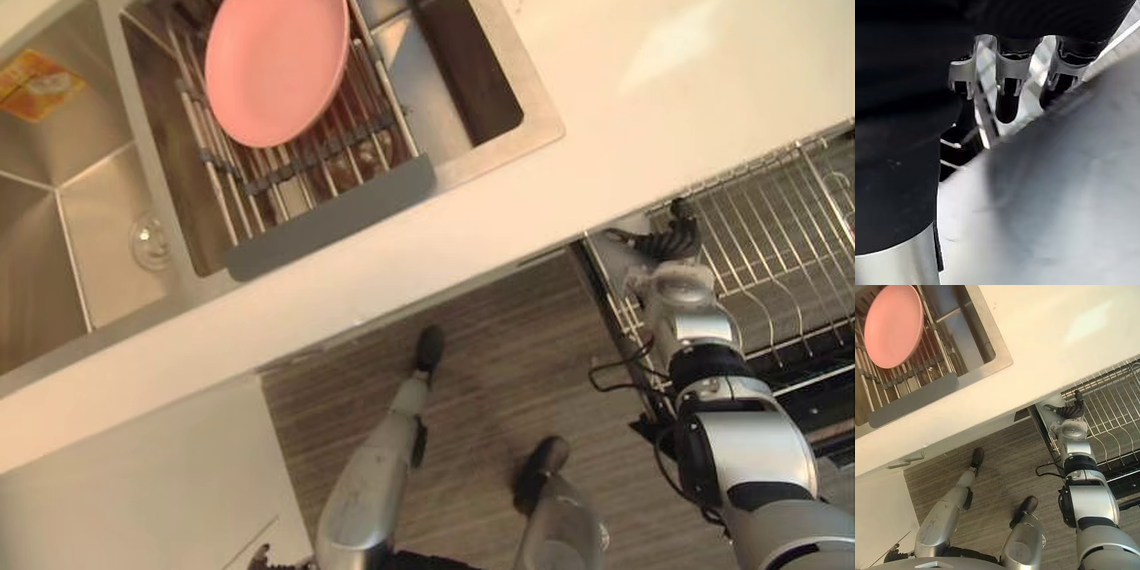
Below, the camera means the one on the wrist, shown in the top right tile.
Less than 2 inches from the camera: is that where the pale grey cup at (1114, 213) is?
No
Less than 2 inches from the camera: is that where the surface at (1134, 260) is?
No
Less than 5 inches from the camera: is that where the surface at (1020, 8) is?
Yes
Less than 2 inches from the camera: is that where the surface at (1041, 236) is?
No
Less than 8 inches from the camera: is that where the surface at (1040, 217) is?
Yes
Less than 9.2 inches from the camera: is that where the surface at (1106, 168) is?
Yes
